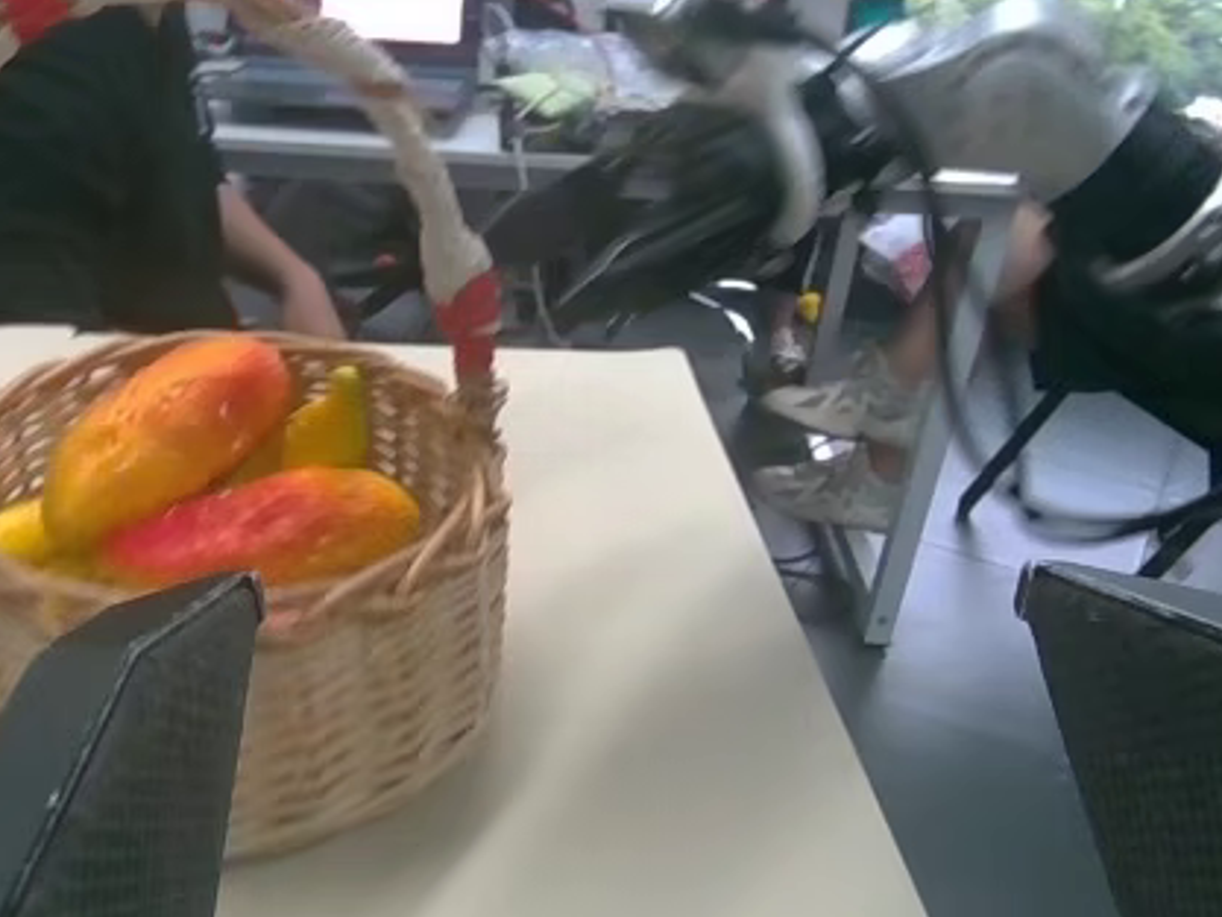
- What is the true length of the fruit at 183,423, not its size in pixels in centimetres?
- about 9.9 cm
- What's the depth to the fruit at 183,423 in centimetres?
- about 40.0 cm
